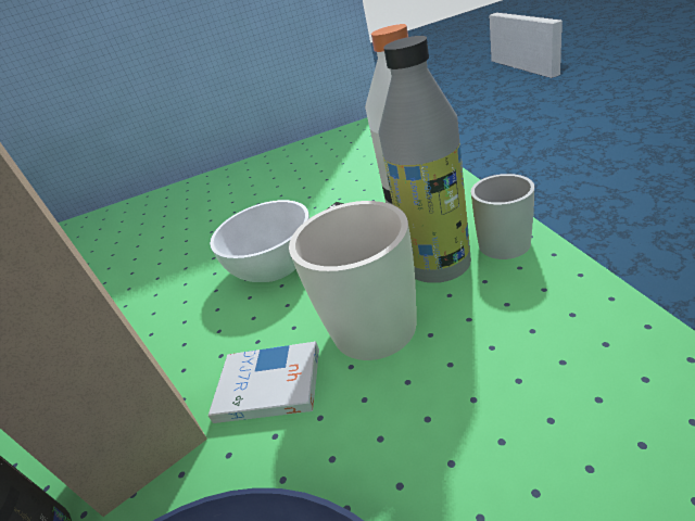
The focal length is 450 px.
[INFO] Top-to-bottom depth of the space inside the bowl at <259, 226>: 4.6 centimetres
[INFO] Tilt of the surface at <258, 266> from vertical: 7 deg
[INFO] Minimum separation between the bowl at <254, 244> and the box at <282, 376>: 8.5 centimetres
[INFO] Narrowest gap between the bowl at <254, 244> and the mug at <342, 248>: 5.1 centimetres
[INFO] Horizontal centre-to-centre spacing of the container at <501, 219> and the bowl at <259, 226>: 23.4 centimetres
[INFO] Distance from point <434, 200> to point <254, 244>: 23.3 centimetres
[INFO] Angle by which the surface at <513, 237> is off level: 87 deg
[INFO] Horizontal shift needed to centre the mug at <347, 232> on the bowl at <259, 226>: 15.8 centimetres
